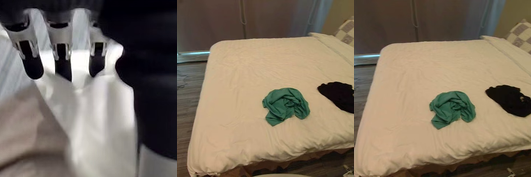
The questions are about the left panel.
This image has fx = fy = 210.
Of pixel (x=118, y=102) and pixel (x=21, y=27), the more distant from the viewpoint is pixel (x=118, y=102).
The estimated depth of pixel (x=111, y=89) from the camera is 15.2cm.
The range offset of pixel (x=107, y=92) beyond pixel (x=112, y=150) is 2.7cm.
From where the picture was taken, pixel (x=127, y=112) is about 13.4cm away.
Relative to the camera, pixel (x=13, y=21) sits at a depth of 10.0cm.
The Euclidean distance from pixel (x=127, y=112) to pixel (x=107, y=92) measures 2.3cm.
